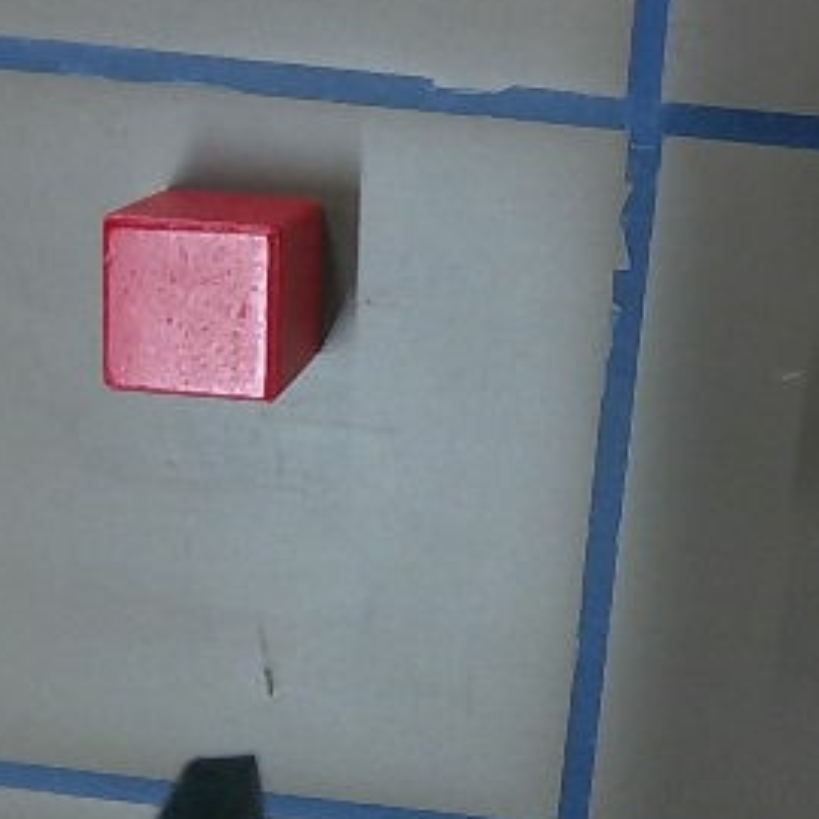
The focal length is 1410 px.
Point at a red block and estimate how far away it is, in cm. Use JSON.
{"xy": [216, 271], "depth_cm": 37.1}
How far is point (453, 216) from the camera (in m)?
0.422
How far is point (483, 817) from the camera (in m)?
0.460
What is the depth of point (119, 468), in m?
0.444
